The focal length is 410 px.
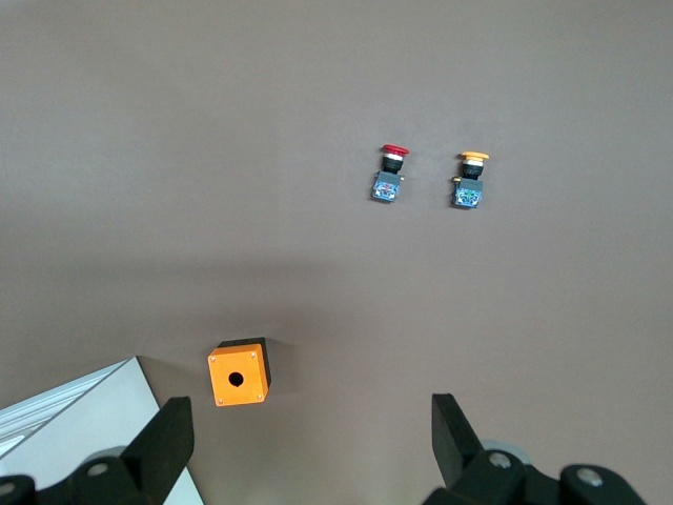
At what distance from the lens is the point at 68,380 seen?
0.649m

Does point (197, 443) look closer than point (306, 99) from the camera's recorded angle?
No

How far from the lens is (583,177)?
0.591 metres

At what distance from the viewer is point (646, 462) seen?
2.125ft

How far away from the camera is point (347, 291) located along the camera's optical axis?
0.622 meters

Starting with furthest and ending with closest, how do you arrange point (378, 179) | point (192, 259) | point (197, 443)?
point (197, 443)
point (192, 259)
point (378, 179)

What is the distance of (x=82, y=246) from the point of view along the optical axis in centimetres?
62.0

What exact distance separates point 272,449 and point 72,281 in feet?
1.361

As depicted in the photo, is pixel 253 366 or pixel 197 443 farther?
pixel 197 443

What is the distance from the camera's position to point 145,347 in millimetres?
640

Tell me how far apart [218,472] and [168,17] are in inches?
27.78

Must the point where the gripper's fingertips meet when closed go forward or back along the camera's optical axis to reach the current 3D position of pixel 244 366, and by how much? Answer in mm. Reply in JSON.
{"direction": "forward", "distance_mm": 413}

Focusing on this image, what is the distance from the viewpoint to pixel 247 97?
0.586 meters

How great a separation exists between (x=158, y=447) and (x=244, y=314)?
1.702 feet

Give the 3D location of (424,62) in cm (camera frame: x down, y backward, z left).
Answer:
(-27.2, -57.4, -12.1)

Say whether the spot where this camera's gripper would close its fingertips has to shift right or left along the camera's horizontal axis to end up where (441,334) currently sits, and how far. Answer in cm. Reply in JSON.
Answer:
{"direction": "right", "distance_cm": 16.8}

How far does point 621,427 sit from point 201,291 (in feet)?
2.288

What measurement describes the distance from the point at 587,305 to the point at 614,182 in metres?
0.187

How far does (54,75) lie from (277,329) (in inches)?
19.51

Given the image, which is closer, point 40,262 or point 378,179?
point 378,179

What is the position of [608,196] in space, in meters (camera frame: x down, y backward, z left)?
(-0.085, -0.594, -0.396)

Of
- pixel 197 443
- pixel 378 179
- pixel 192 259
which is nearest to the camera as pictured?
pixel 378 179

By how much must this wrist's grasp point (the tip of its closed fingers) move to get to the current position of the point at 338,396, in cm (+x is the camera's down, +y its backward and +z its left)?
(16.6, -48.1, -0.9)

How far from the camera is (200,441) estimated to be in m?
0.660

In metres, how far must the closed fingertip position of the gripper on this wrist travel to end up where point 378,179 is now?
0.446

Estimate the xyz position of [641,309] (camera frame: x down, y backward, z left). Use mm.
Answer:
(85, -615, -463)

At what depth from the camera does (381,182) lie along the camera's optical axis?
0.572 metres
